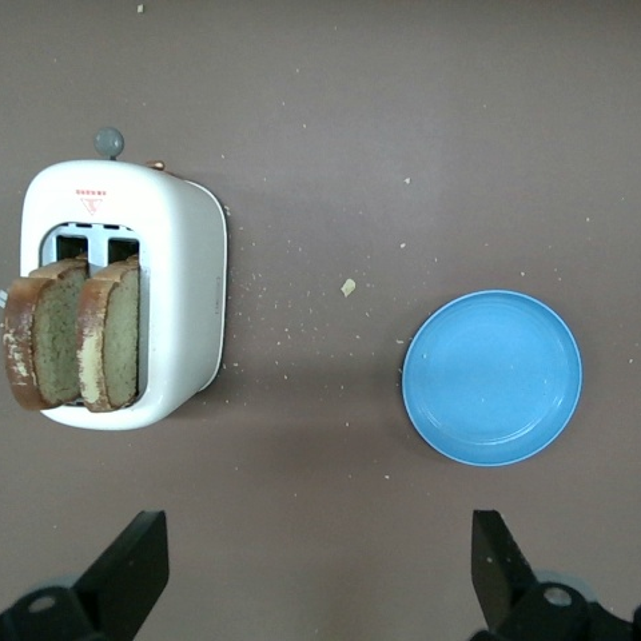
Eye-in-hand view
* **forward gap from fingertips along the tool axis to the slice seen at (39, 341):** 19 cm
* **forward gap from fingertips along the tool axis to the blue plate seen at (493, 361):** 42 cm
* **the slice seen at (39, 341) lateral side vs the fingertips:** Left
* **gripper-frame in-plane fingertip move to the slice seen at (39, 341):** Left 21 cm, up 4 cm
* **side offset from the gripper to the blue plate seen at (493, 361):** Right 17 cm
